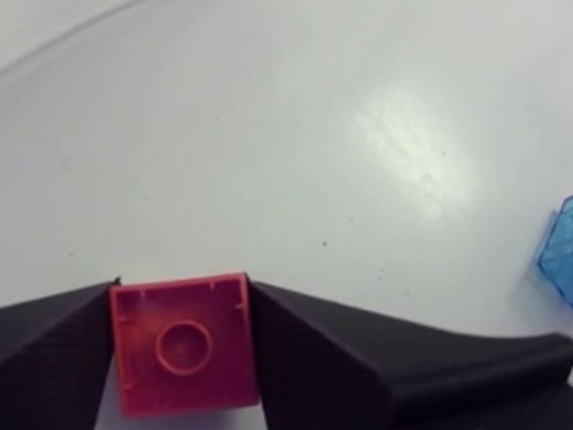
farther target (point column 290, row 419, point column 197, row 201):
point column 197, row 201
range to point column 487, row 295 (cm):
13.5
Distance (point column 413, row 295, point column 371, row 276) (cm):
1.6
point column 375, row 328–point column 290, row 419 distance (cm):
2.5
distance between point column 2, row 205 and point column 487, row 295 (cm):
15.8
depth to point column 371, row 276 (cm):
12.9
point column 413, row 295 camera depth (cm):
13.0
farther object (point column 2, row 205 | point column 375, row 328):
point column 2, row 205
